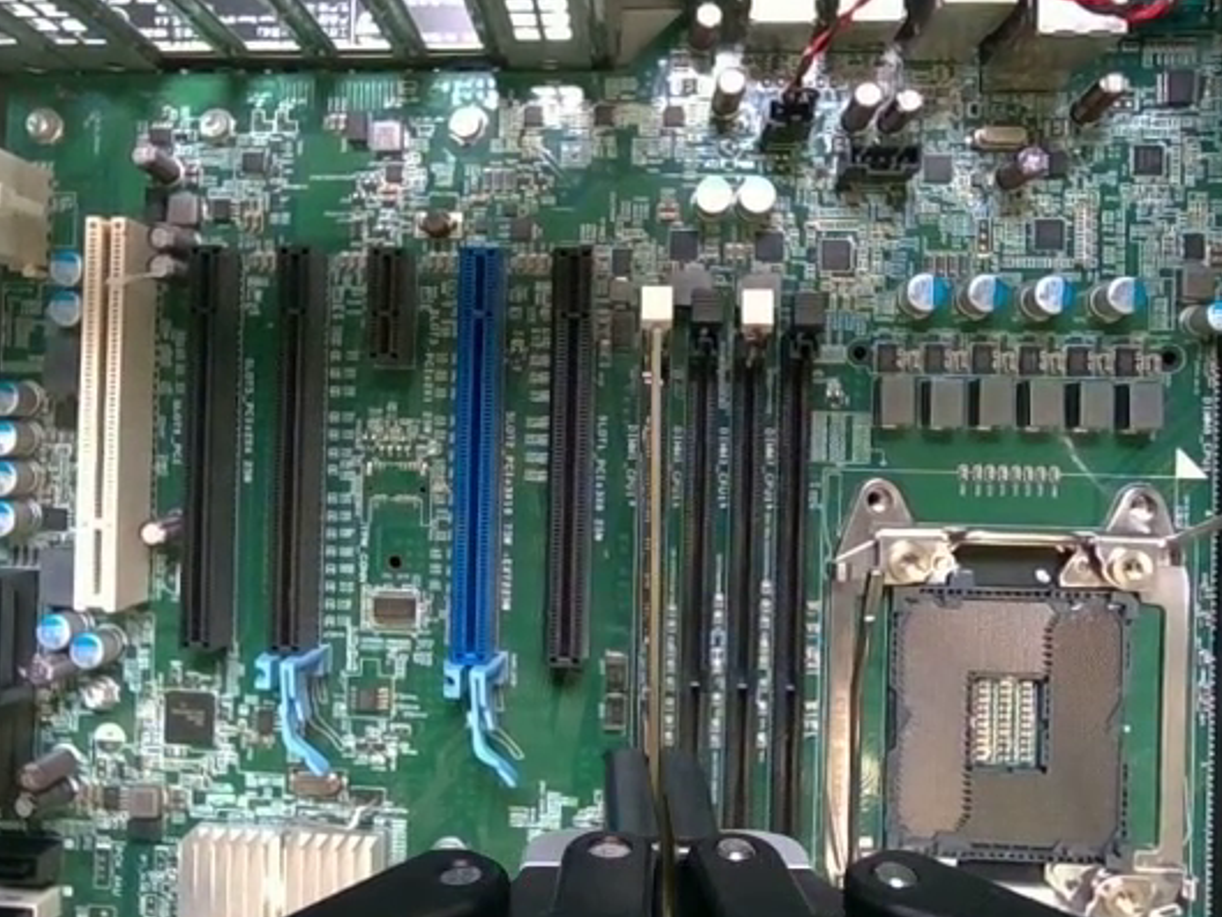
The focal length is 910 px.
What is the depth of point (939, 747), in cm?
19.6
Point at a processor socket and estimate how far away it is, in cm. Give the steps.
Location: (1003, 714)
Edge pixels: (1008, 860), (1013, 592)
Span in the image = √((1013 − 1008)² + (860 − 592)²) = 268 px
Actual span ≈ 5.8 cm
Depth = focal length × actual span / span in the image = 910 × 5.8 / 268 = 19.7 cm
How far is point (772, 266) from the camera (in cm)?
20.2
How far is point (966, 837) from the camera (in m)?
0.195
